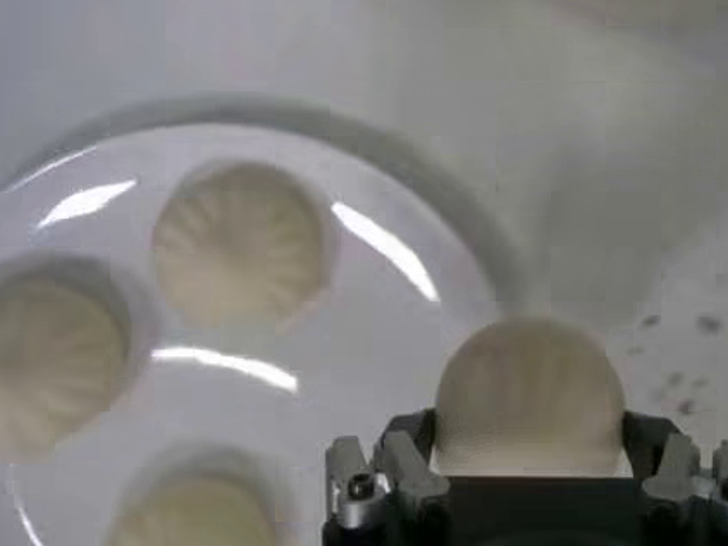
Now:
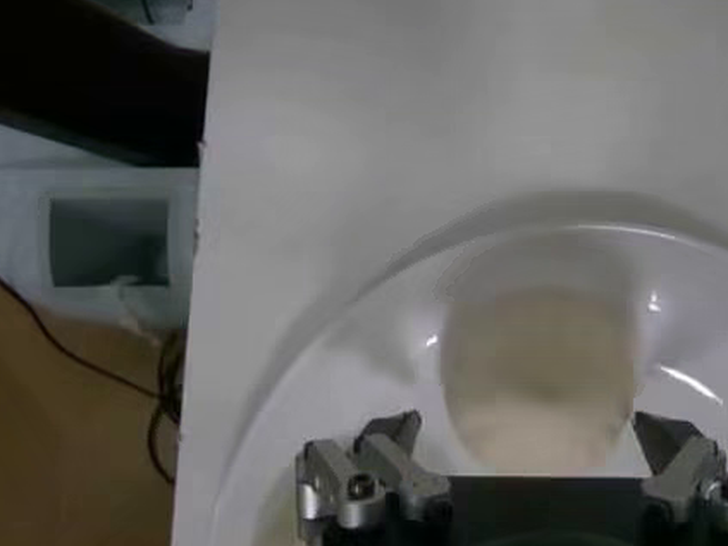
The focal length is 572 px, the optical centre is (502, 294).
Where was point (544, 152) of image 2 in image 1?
[309, 81]
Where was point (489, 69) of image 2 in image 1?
out of view
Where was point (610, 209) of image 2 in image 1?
[347, 145]
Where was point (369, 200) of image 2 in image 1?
[144, 69]
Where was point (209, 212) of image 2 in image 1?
out of view
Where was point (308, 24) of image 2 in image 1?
out of view
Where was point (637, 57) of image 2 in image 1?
[412, 32]
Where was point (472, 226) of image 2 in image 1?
[228, 121]
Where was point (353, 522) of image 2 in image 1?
on the gripper
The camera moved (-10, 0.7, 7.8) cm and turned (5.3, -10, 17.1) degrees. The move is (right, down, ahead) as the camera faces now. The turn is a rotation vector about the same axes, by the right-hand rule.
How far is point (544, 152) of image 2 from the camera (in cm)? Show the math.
Same point in image 1: (309, 81)
Lens distortion: small
With the camera's turn undone = (309, 81) rotated by (-5.3, 10, -17.1) degrees = (375, 194)
Disparity in x = 375 − 544 = -169 px
Pixels from centre = 375 − 502 = -127 px
Depth = (focal length × move right − pixels from centre × move ahead) / disparity = (572 × (-10) − (-127) × 7.8) / (-169) = (-5720 − (-990.6)) / (-169) = -4729.4 / (-169) = 28.0 cm
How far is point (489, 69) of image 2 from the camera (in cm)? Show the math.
Same point in image 1: out of view, so can't triangulate
Depth ≈ 28.2 cm
